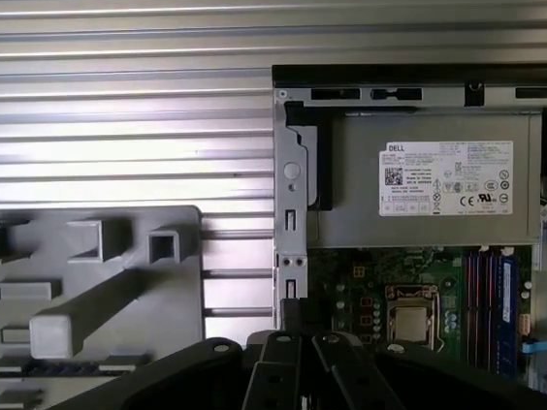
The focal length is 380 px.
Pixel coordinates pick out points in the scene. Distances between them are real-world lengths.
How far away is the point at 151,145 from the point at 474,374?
1.119 ft

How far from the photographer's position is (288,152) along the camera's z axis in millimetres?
207

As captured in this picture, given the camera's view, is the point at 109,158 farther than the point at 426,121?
Yes

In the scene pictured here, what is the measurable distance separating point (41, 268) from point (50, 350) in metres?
0.17

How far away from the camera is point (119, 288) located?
337mm

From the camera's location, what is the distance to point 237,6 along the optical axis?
365mm

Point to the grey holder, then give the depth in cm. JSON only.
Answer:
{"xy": [168, 311], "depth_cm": 37.7}

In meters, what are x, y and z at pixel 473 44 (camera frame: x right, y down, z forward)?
(0.190, -0.153, 0.364)

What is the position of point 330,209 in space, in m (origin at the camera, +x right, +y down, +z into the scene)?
(0.032, 0.003, 0.221)

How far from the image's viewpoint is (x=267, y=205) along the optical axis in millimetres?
376

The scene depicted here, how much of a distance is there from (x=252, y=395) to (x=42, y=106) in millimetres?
392

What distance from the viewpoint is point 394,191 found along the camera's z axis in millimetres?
222

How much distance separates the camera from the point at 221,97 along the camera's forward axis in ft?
1.22

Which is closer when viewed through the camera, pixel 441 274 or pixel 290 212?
pixel 290 212

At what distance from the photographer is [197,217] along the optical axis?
374 mm

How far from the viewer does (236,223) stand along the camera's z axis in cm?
37.7

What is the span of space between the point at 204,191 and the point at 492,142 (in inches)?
9.82
